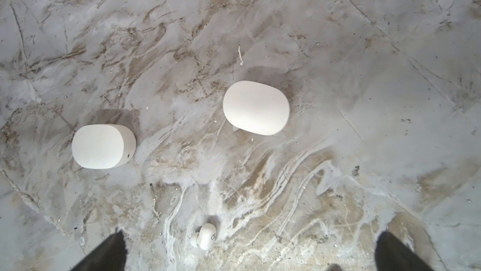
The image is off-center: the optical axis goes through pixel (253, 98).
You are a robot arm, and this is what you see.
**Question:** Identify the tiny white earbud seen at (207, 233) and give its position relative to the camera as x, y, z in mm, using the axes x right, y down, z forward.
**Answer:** (-39, 114, 234)

